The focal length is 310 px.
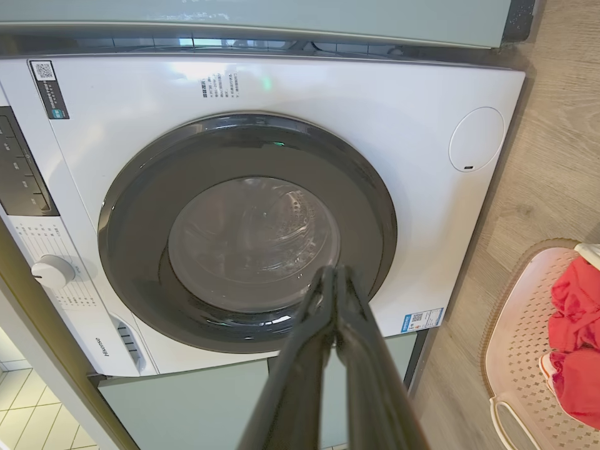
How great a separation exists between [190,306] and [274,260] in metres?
0.173

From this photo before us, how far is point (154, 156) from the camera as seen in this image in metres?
0.423

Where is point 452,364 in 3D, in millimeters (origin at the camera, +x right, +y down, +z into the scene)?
(407, 375, 788)

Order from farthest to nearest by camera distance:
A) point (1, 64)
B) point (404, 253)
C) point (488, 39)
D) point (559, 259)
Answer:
1. point (404, 253)
2. point (488, 39)
3. point (1, 64)
4. point (559, 259)

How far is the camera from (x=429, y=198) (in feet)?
1.808

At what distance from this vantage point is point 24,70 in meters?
0.390

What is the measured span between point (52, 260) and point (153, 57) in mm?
360

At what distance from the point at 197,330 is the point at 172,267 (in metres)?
0.138

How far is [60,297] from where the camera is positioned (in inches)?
22.61

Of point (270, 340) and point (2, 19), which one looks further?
point (270, 340)

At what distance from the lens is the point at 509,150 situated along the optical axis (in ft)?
1.759

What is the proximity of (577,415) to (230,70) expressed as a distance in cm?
65.4

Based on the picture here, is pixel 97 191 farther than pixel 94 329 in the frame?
No

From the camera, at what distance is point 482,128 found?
1.630 ft

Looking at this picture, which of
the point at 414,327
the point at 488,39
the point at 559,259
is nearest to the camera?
the point at 559,259

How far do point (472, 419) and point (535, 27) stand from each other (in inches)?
33.56

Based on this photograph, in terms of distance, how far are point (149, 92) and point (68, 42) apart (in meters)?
0.107

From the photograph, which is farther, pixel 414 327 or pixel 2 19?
pixel 414 327

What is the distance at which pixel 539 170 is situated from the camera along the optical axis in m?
0.479

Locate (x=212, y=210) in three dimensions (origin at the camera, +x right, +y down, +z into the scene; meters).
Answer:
(-0.141, -0.023, 0.519)

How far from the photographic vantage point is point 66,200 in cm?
47.7

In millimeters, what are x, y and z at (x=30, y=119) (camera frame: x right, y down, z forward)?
(-346, -137, 418)

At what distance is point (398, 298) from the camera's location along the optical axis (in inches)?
26.88
